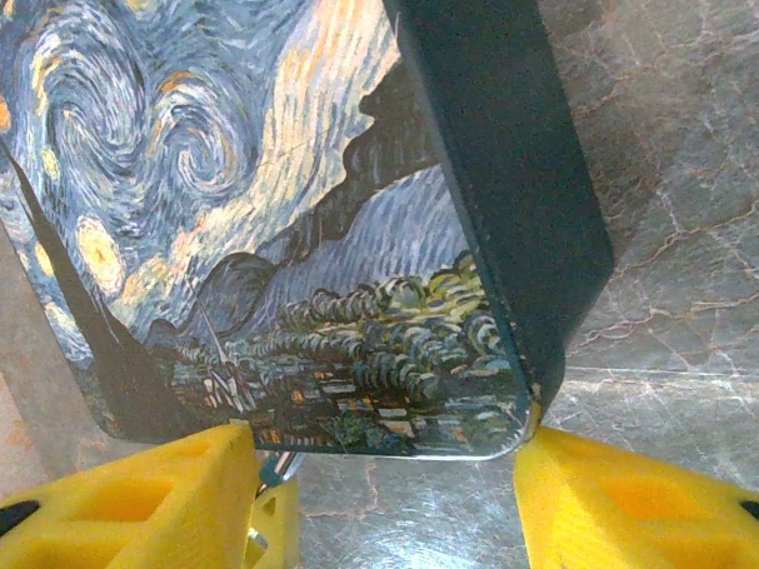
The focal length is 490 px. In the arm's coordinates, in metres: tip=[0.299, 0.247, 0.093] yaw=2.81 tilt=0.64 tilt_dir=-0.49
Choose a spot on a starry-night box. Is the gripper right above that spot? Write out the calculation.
Starry-night box: at (268, 219)
Spot straight below the gripper: (386, 448)
Offset right in the picture ≈ -0.026 m
Offset up in the picture ≈ 0.041 m
Picture right, in the arm's axes = (cos(yaw), sin(yaw)) = (cos(2.81), sin(2.81)) = (-0.946, 0.326)
Picture up, in the arm's axes = (-sin(yaw), cos(yaw)) = (-0.326, -0.946)
Move = offset right × picture right + offset up × picture up = -0.026 × (-0.946, 0.326) + 0.041 × (-0.326, -0.946) = (0.011, -0.047) m
Target = tip + move = (0.299, 0.247) + (0.011, -0.047) = (0.310, 0.200) m
Distance to move = √(0.011² + (-0.047)²) = 0.048 m
Lined up (within 0.02 m)? 0.048 ≥ 0.02, so no
